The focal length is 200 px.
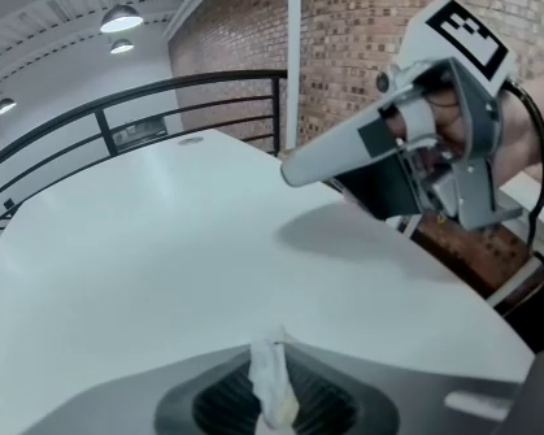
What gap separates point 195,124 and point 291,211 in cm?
509.6

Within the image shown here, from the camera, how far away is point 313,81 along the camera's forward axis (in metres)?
1.507

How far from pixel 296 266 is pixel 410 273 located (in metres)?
0.102

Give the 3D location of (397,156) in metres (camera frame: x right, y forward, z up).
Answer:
(0.103, 0.146, 0.052)

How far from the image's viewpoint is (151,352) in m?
0.095

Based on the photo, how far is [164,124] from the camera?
4.931 meters

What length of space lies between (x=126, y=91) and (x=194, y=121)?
3.832m

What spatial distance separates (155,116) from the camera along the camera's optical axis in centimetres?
120.1

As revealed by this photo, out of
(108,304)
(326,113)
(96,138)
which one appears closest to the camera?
(108,304)

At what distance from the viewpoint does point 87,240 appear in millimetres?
182

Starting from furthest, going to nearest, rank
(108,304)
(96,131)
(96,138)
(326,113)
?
(96,131) → (326,113) → (96,138) → (108,304)

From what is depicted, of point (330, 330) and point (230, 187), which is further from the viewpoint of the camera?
point (230, 187)

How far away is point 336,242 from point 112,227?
0.262 m

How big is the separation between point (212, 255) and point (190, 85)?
1.532m

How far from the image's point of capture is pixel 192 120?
439.9 cm

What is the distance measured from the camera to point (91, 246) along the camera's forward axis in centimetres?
17.5

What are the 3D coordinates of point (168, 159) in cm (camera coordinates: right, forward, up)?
(-21.2, 37.2, 12.6)

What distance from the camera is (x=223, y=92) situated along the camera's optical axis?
280.3 centimetres

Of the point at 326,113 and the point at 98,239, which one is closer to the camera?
the point at 98,239

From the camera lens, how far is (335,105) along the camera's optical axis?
1451 mm

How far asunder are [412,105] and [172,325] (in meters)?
0.214

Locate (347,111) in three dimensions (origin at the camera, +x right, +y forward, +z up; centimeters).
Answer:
(56.9, 138.7, 81.8)
